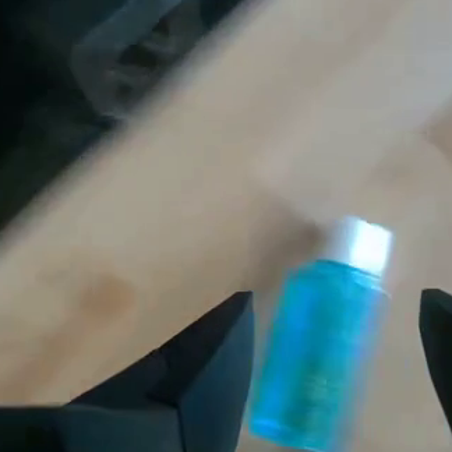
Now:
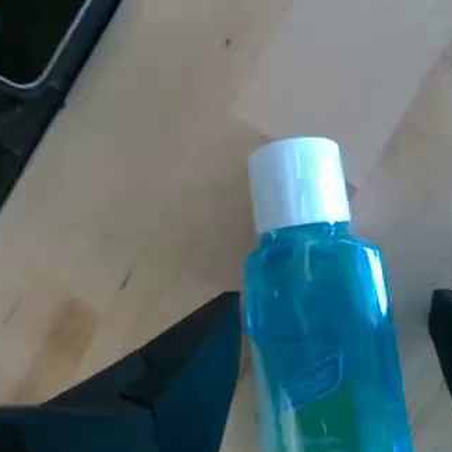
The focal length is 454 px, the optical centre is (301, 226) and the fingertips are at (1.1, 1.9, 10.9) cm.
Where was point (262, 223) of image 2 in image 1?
[324, 254]
